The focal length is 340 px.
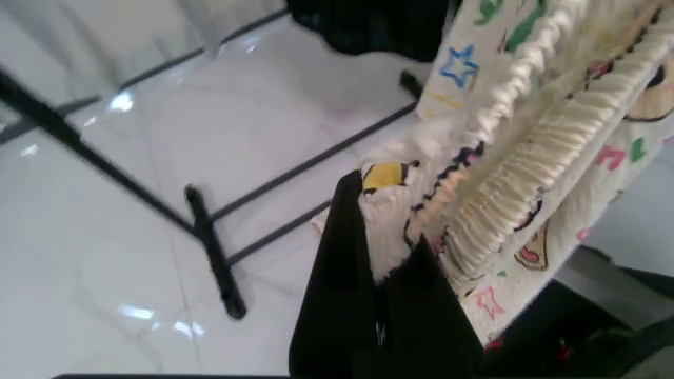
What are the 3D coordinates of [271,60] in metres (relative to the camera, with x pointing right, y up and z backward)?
(-0.234, 0.475, -1.240)

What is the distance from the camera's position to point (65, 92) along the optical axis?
1.20 metres

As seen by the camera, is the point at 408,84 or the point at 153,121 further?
the point at 153,121

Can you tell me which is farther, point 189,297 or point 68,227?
point 68,227

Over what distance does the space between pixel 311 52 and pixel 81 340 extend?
109.4 centimetres

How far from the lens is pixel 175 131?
1144mm

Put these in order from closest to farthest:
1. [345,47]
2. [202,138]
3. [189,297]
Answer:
[345,47] → [189,297] → [202,138]

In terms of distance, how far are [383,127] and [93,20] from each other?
1.02 meters

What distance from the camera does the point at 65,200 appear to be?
42.19 inches

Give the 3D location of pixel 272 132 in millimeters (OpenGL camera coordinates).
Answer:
(-197, 184, -1066)

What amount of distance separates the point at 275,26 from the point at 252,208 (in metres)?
0.79

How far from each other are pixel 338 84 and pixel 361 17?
49.3cm

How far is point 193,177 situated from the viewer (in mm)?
1030

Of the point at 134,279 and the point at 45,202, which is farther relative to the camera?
the point at 45,202

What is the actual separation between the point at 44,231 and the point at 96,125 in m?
0.41

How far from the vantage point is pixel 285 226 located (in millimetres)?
885

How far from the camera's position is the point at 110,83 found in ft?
4.02

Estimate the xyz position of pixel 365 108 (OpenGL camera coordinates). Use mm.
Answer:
(93, 252, -1048)

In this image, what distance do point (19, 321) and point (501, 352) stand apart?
1.14 m

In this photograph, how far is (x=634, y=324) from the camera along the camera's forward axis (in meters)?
0.45

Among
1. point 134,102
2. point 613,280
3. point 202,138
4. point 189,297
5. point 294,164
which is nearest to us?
point 613,280

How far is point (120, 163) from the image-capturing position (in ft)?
3.65

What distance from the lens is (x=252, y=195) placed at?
0.95 m
